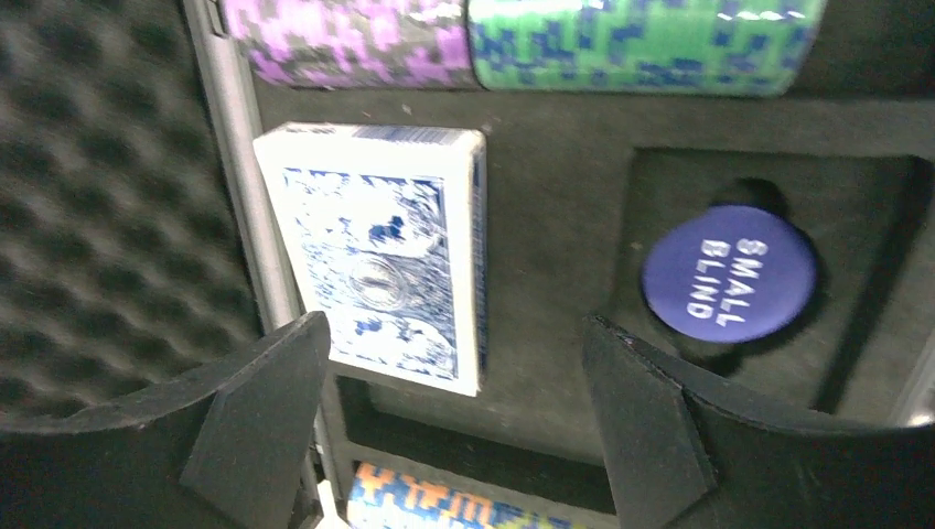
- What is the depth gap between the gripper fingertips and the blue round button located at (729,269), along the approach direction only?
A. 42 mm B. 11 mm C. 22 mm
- B
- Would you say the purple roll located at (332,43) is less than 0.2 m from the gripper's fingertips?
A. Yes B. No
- A
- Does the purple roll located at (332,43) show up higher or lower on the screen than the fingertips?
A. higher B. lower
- A
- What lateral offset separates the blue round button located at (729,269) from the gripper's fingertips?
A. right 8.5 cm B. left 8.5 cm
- A
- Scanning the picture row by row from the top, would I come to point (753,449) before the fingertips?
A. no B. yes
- A
